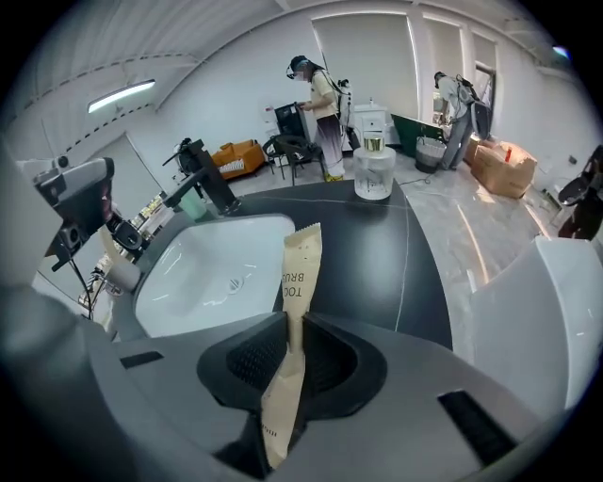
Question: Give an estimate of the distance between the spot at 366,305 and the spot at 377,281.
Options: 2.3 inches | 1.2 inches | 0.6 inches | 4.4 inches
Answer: 1.2 inches

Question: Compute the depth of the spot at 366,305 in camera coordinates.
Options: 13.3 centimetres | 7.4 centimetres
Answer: 13.3 centimetres

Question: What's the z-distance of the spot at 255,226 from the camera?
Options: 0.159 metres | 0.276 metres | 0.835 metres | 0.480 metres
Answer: 0.276 metres

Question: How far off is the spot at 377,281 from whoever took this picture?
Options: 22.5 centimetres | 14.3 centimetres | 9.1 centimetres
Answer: 14.3 centimetres

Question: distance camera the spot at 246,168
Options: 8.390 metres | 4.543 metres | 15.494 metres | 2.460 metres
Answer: 2.460 metres

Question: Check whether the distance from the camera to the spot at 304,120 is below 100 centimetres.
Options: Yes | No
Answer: No

